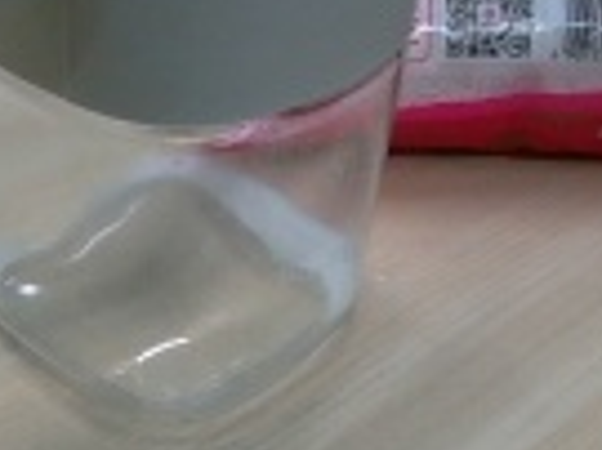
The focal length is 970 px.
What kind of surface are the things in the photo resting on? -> They are on a light surface with a wood grain.
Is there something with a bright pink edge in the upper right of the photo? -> Yes, there is
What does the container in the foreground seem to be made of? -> Clear glass or plastic
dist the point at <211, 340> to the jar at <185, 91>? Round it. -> 7 cm
